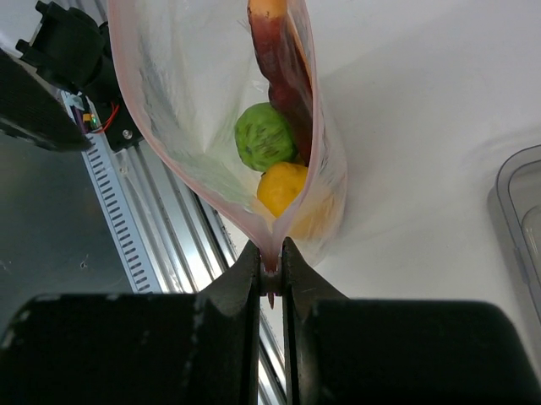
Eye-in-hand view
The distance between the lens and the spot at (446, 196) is 41.1 centimeters.
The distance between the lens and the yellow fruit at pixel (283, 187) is 31.2 centimeters.
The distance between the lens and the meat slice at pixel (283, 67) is 26.4 centimeters.
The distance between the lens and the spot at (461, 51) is 42.6 centimeters.
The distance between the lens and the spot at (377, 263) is 41.5 centimeters.
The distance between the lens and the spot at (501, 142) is 40.6 centimeters.
